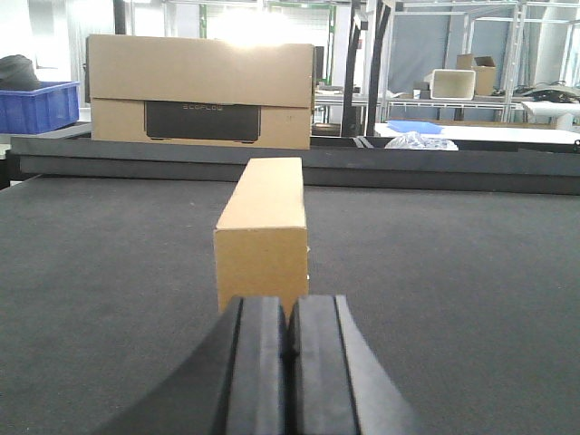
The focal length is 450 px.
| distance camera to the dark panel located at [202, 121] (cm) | 98 |
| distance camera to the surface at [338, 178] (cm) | 97 |
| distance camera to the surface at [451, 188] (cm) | 97 |
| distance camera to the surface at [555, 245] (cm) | 67 |
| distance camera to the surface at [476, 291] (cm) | 52 |
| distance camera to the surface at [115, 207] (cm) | 78 |
